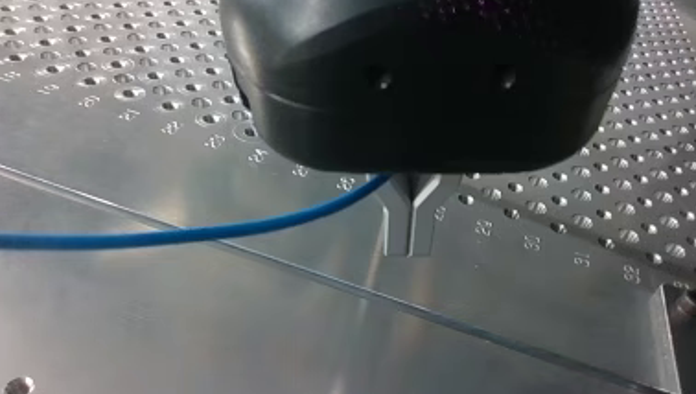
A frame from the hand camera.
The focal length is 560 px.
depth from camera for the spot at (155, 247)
approximately 0.191 m
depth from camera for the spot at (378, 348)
approximately 0.172 m
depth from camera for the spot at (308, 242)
approximately 0.204 m
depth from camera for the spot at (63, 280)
approximately 0.175 m
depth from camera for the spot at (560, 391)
approximately 0.170 m
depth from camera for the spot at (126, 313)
approximately 0.169 m
